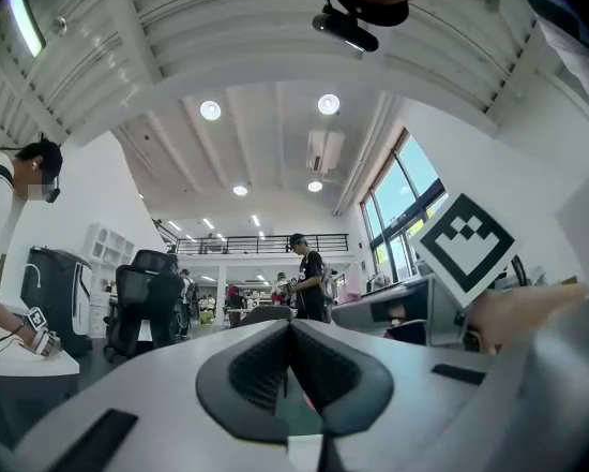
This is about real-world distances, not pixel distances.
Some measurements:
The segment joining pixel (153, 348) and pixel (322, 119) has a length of 5.68m.
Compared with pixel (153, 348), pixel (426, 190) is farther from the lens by 1.96m.
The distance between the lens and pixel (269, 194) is 6.73m.
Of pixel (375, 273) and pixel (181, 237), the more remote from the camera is pixel (181, 237).
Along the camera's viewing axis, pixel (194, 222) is 6.35m out.
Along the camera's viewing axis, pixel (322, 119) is 4.14m out.
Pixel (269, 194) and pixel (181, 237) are 4.43m apart.
